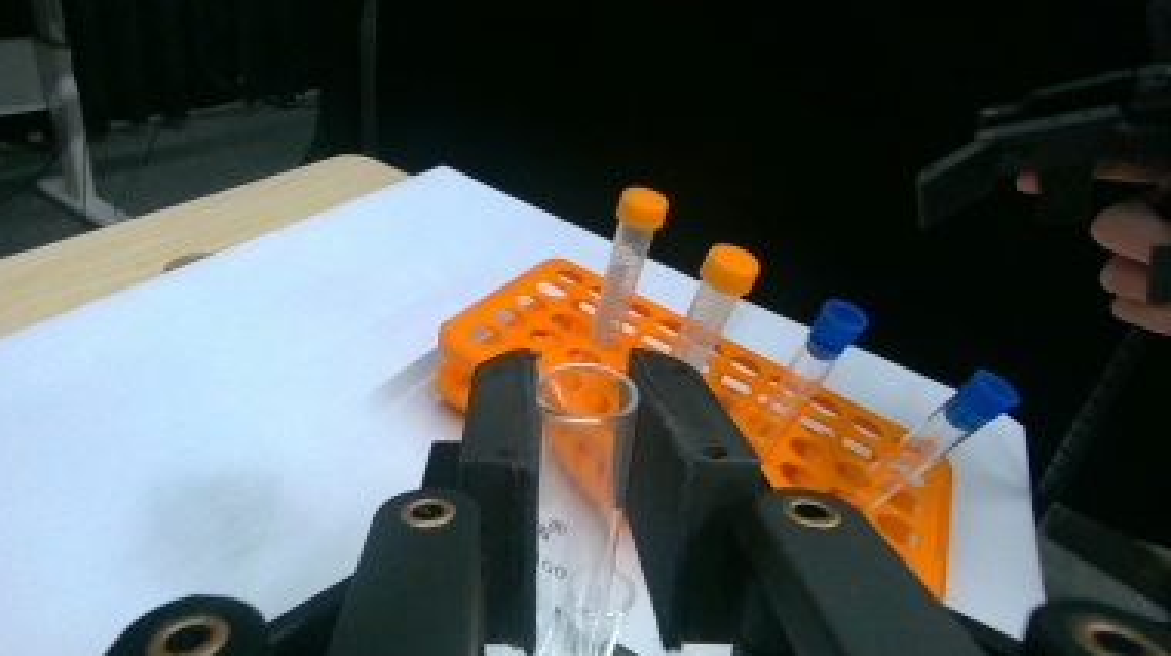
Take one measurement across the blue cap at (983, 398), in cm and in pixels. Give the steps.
Real size ≈ 2.3 cm
Edge pixels: (956, 426), (1002, 380)
Apparent size = √((1002 − 956)² + (426 − 380)²) = 65 px
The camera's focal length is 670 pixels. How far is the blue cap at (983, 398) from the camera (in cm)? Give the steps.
Depth = focal length × real size / apparent size = 670 × 2.3 / 65 = 23.7 cm
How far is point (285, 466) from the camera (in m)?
0.300
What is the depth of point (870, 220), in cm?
105.2
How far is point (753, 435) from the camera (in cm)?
30.8
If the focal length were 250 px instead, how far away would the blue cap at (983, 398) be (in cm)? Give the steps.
Depth = focal length × real size / apparent size = 250 × 2.3 / 65 = 8.8 cm
